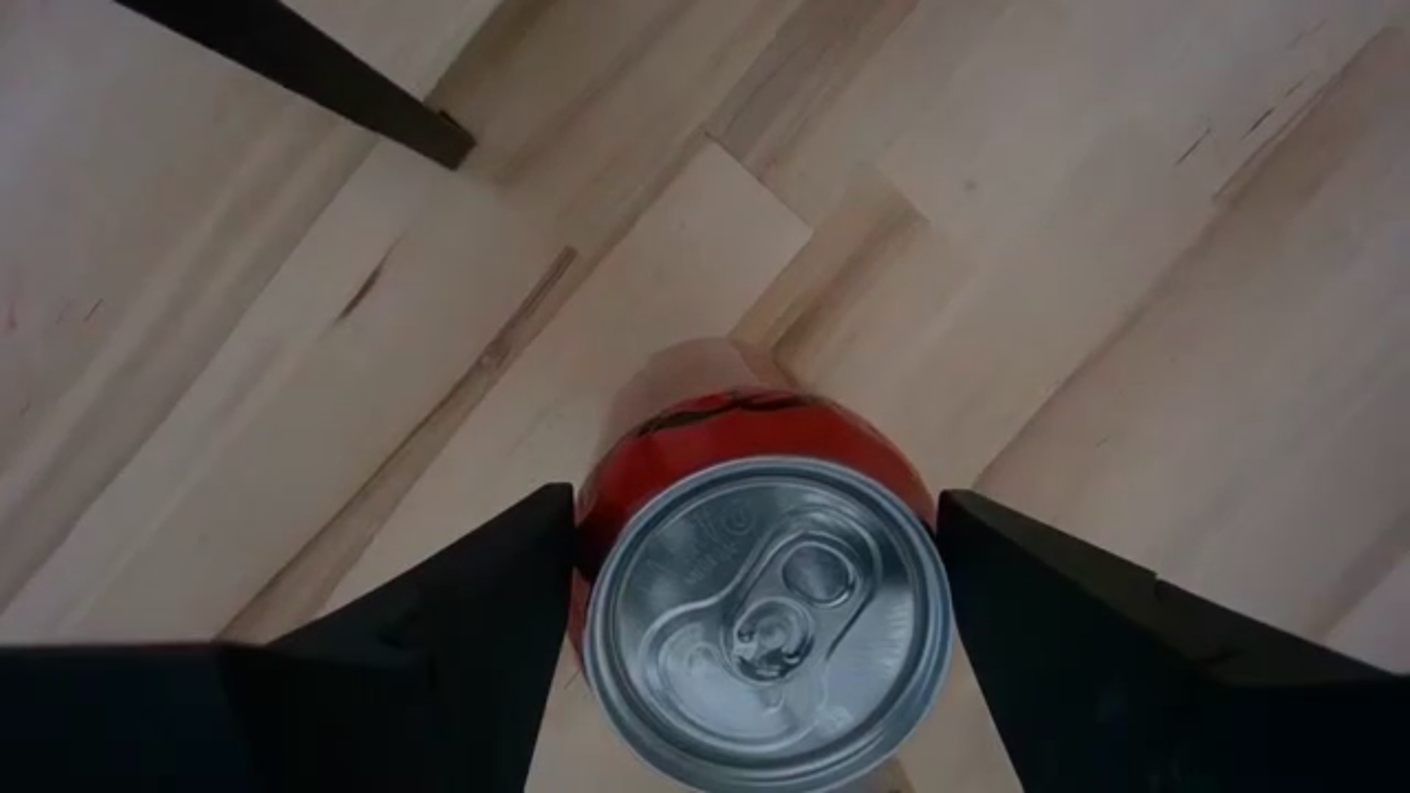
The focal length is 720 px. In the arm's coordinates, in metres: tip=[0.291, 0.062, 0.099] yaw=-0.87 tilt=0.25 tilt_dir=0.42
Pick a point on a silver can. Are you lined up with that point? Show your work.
Silver can: at (765, 648)
Going straight down, the gripper lands at: (775, 527)
Gap right in the image: about -0.003 m
Gap up in the image: about -0.014 m
Image right, in the arm's axes = (cos(yaw), sin(yaw)) = (cos(-0.87), sin(-0.87)) = (0.645, -0.764)
Image up, in the arm's axes = (-sin(yaw), cos(yaw)) = (0.764, 0.645)
Move = gap right * image right + gap up * image up = -0.003 * (0.645, -0.764) + (-0.014) * (0.764, 0.645) = (-0.013, -0.007) m
Target = tip + move = (0.291, 0.062) + (-0.013, -0.007) = (0.278, 0.055) m
Length of the move = sqrt((-0.013)^2 + (-0.007)^2) = 0.015 m
Lined up (within 0.02 m)? 0.015 < 0.02, so yes
